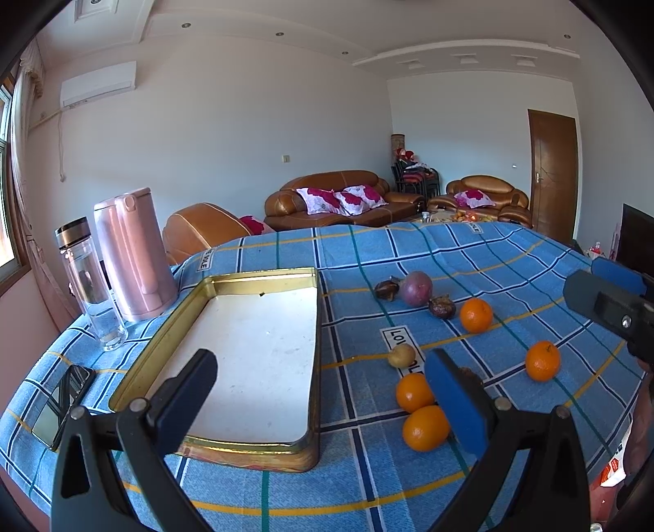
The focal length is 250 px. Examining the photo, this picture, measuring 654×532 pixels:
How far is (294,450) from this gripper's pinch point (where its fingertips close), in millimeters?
78

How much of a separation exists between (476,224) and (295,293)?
1.549 ft

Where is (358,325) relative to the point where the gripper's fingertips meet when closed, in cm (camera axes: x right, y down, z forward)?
(5.1, 2.4, 19.1)

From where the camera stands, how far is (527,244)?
0.429m

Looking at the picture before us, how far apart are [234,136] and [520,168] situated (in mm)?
4093

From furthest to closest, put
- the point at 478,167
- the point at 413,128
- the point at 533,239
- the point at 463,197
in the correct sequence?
1. the point at 413,128
2. the point at 478,167
3. the point at 463,197
4. the point at 533,239

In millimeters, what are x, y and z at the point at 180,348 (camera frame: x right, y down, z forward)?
(-189, 93, 292)

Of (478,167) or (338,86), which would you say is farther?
(478,167)

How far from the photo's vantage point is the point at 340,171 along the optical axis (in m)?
3.180

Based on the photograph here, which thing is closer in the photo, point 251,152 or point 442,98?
point 251,152

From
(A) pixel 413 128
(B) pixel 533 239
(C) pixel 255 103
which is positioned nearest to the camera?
(B) pixel 533 239

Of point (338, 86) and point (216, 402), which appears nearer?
point (216, 402)

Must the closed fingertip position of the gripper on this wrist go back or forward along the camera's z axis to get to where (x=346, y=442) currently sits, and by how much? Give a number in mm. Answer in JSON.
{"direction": "forward", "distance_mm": 46}

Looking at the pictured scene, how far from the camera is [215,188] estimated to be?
7.613ft

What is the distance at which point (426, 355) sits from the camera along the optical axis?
10.14 inches

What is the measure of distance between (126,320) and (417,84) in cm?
507.8

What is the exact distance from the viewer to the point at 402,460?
151 millimetres

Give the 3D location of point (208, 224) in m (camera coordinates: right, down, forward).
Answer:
(-0.625, -0.313, 1.280)

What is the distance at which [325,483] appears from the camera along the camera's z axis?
0.143 m

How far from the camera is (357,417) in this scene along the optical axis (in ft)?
0.653

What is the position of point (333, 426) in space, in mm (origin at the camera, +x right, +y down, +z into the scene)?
(12, 129, 194)

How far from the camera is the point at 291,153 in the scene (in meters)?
2.802

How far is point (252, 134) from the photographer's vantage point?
94.17 inches

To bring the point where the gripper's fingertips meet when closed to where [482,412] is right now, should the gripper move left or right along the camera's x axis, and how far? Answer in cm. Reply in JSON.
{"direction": "right", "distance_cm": 5.2}

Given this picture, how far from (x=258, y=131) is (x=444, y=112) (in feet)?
10.350

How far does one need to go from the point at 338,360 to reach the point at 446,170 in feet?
14.513

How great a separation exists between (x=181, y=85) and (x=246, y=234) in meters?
2.002
